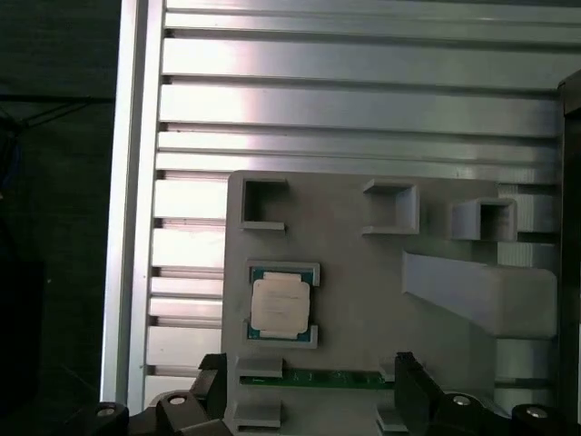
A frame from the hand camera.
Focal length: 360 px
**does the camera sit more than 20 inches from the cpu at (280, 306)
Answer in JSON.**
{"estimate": false}

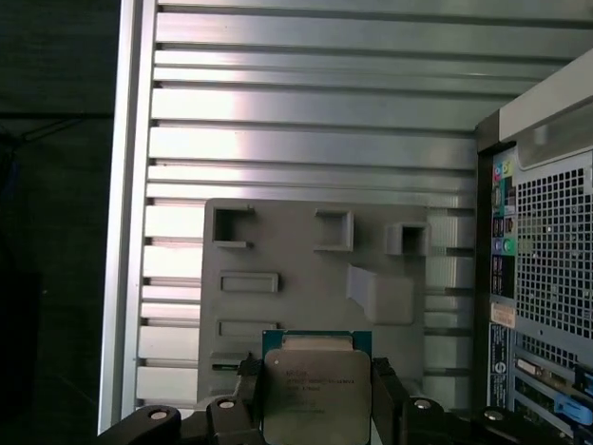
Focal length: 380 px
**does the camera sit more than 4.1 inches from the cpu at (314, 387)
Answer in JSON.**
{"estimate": true}

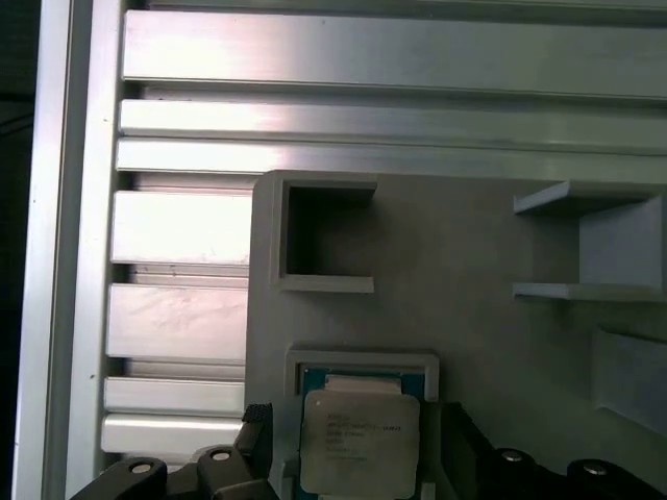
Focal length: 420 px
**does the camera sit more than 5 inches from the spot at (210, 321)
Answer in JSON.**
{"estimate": true}

